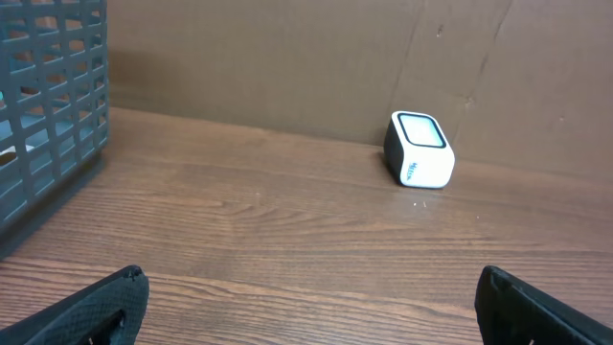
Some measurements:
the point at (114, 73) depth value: 60 cm
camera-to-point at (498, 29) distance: 53 cm
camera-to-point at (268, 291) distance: 29 cm
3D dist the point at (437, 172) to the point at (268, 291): 34 cm
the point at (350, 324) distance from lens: 28 cm
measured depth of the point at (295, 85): 59 cm
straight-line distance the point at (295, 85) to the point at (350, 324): 44 cm
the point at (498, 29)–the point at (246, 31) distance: 44 cm
